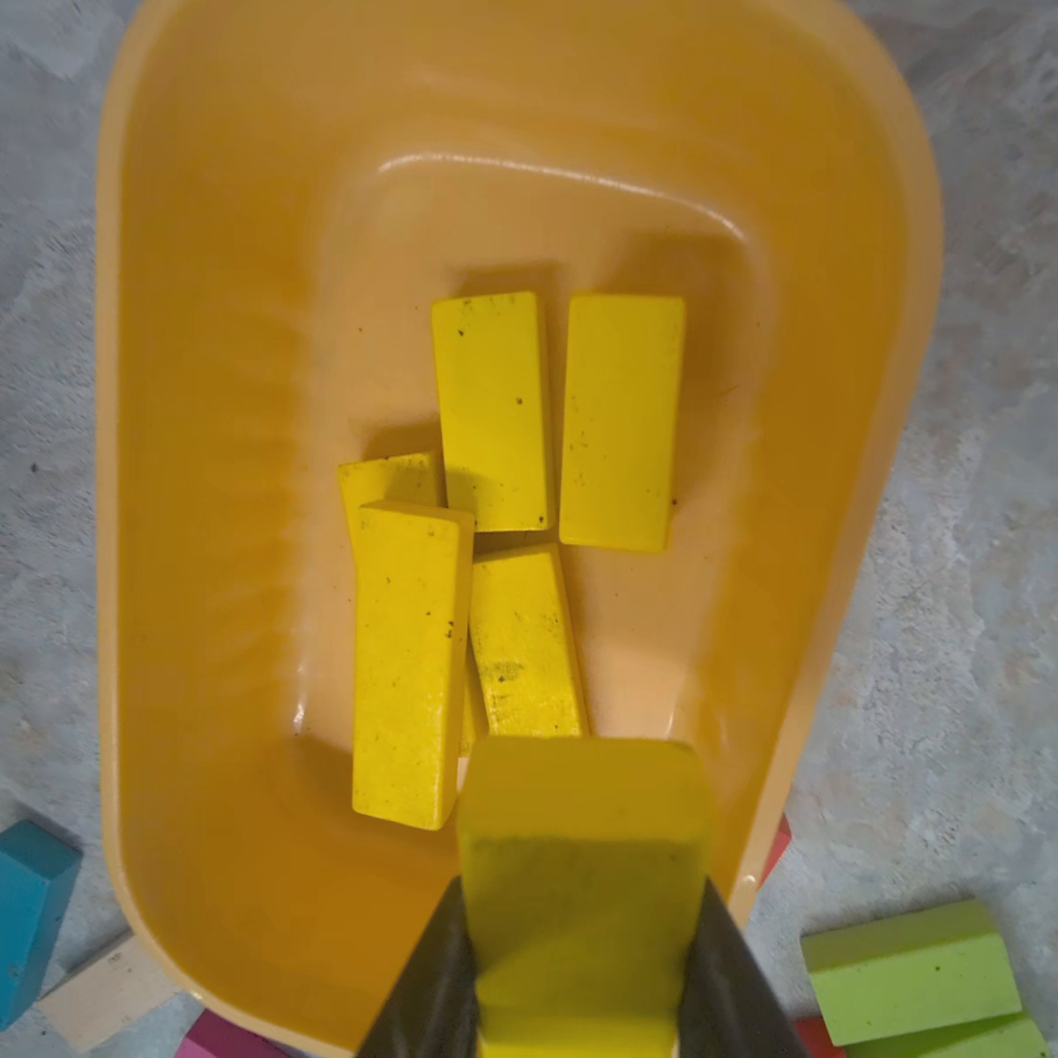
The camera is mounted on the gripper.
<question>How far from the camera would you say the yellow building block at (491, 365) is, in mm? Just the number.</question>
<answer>161</answer>
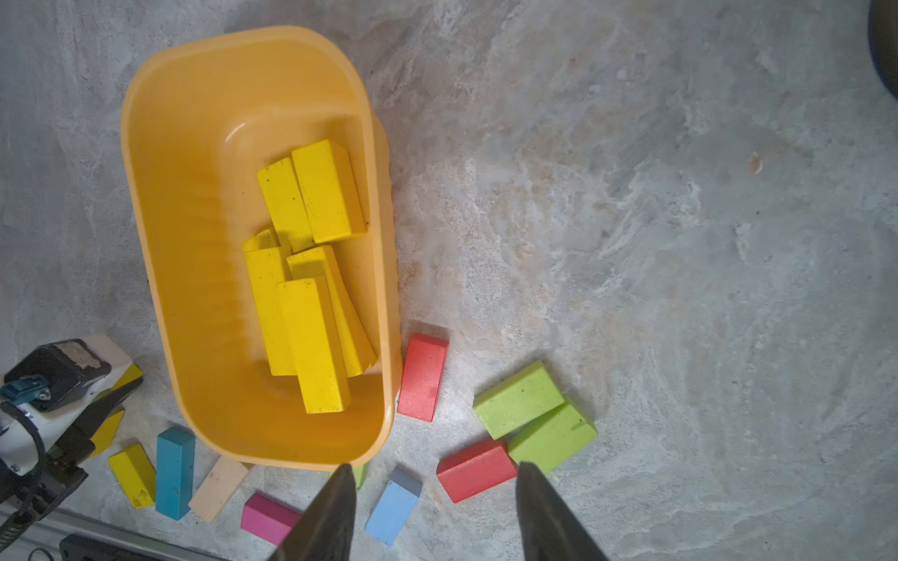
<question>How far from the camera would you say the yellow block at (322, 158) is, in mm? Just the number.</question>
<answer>205</answer>
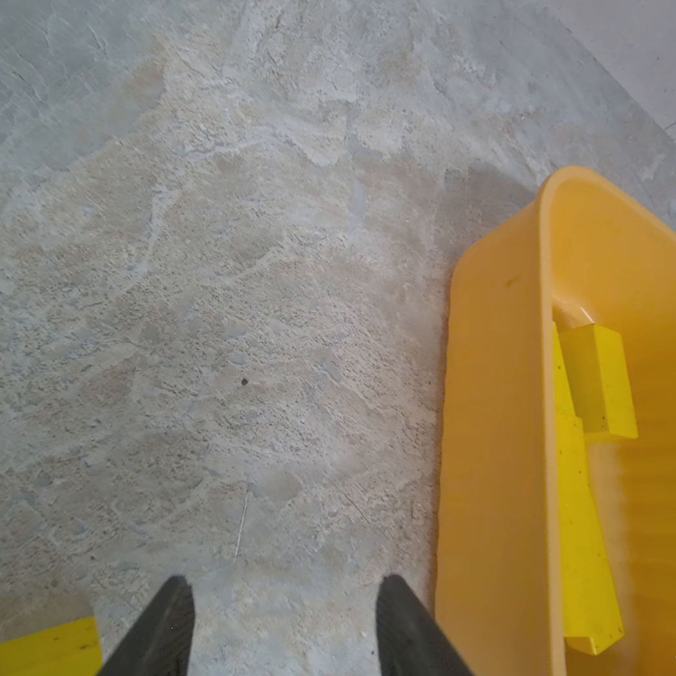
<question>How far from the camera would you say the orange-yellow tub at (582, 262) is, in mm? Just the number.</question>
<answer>256</answer>
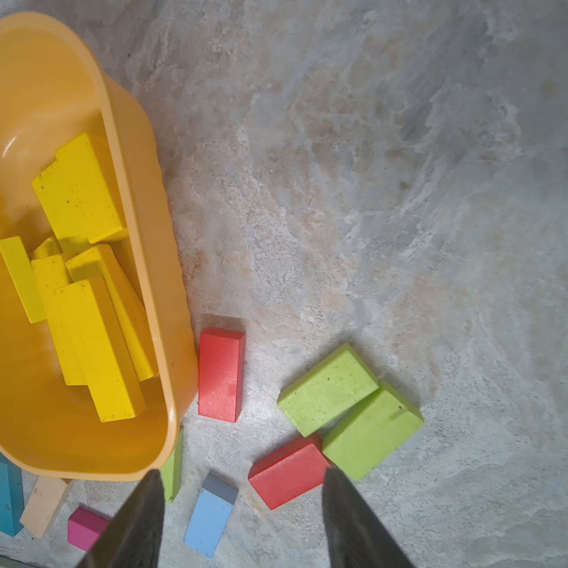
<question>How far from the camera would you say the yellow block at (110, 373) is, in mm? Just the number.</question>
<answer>210</answer>
